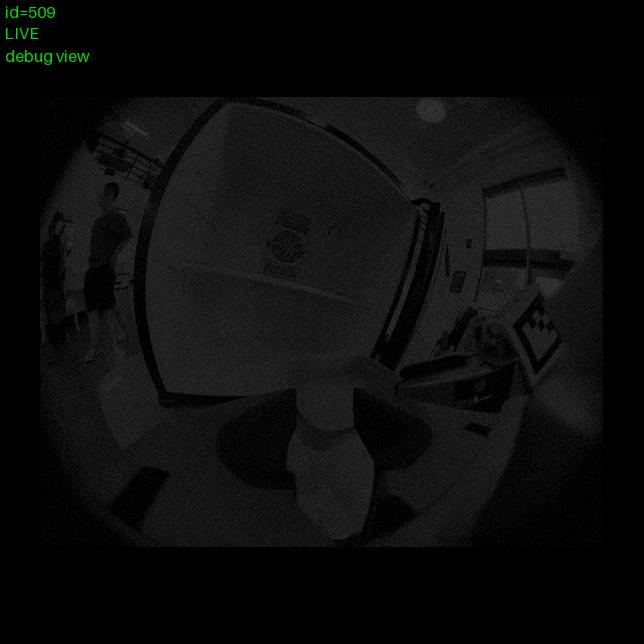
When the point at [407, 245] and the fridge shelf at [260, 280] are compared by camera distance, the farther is the point at [407, 245].
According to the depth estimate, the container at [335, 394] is 6 inches from the camera.
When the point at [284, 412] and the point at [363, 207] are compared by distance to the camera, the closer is the point at [284, 412].
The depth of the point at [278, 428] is 3 inches.
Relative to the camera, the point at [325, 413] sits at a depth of 5 inches.
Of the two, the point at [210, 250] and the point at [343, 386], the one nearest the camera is the point at [343, 386].
